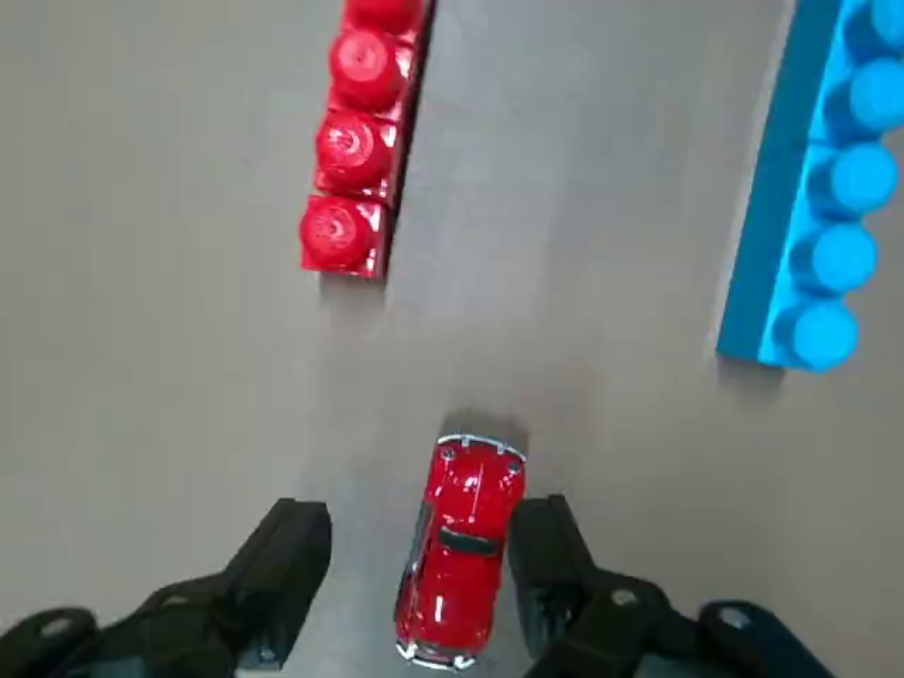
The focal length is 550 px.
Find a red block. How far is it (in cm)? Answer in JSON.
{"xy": [343, 232], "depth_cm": 20.6}
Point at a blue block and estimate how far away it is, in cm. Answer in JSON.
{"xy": [808, 250], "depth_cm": 22.0}
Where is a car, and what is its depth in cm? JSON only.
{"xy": [475, 479], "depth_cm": 24.1}
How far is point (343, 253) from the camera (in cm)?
20.8
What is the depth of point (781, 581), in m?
0.282
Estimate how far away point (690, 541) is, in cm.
27.9
